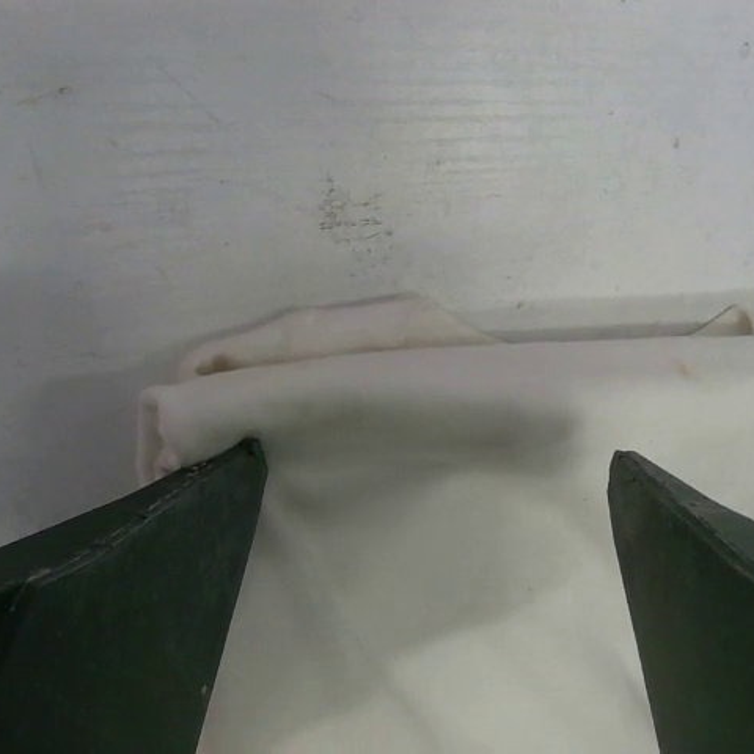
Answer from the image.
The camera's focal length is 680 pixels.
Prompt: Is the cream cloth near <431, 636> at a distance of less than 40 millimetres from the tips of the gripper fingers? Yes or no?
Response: no

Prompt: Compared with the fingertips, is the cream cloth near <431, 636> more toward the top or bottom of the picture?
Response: bottom

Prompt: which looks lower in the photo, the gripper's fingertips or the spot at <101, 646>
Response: the spot at <101, 646>

